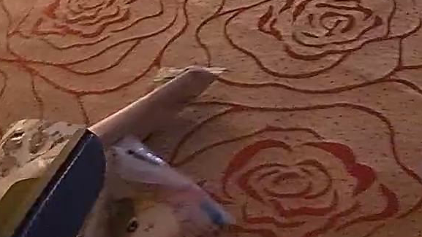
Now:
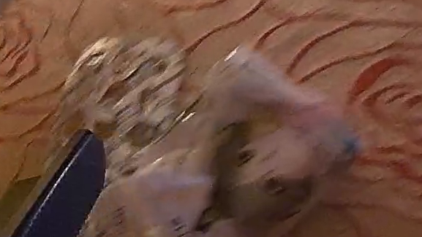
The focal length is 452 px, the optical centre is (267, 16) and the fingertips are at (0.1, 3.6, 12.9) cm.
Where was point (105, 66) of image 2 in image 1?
[24, 144]
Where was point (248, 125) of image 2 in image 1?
[134, 201]
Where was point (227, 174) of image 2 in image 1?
out of view
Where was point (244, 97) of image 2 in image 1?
[129, 178]
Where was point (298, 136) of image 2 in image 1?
[173, 211]
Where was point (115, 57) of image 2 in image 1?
[32, 137]
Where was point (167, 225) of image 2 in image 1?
out of view
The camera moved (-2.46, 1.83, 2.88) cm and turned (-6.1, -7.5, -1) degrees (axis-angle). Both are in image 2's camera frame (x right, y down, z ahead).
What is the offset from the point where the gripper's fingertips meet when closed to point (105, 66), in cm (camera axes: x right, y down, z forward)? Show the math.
In image 1: (24, 144)
Lens distortion: too large to triangulate
Estimated depth ≈ 18.8 cm
Right of the camera ≈ -7.1 cm
Down from the camera ≈ 2.2 cm
From the fingertips = (right, down, depth) - fingertips = (-7.1, 2.2, 18.8) - (0.1, 3.6, 12.9) = (-7.2, -1.4, 5.9) cm
Would the fingertips close on that exact spot? no
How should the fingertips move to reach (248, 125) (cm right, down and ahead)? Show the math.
In image 1: (134, 201)
Lens distortion: too large to triangulate
Estimated depth ≈ 14.2 cm
Right of the camera = (x - centre x) × depth / focal length = (248 - 267) × 14.2 / 452 = -0.6 cm
Down from the camera = (y - centre y) × depth / focal length = (125 - 16) × 14.2 / 452 = 3.4 cm
From the fingertips = (right, down, depth) - fingertips = (-0.6, 3.4, 14.2) - (0.1, 3.6, 12.9) = (-0.7, -0.2, 1.3) cm
Would the fingertips close on that exact spot? maybe
